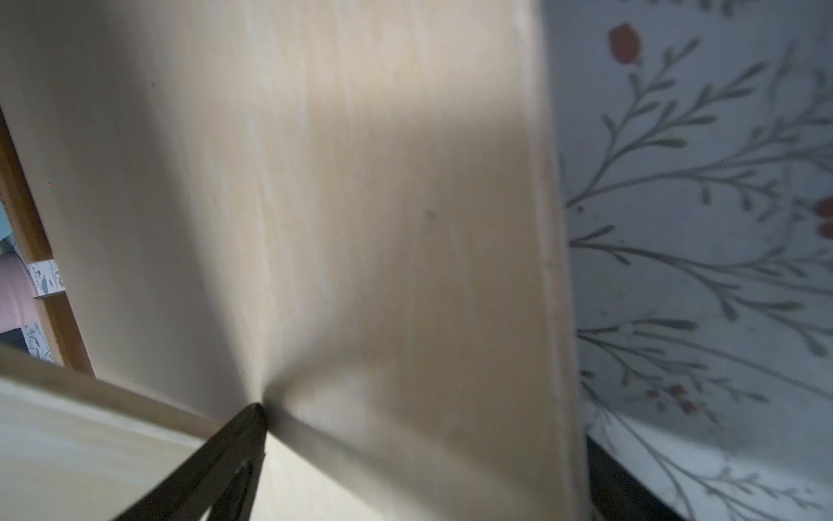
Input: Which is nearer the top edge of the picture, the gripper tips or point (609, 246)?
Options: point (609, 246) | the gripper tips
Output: point (609, 246)
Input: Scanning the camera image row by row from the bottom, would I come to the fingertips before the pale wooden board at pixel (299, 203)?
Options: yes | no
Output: yes
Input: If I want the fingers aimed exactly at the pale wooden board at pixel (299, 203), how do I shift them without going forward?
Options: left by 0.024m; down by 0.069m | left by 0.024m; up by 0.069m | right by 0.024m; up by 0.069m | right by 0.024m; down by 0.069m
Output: left by 0.024m; up by 0.069m
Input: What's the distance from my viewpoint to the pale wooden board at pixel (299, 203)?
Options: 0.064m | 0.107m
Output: 0.064m
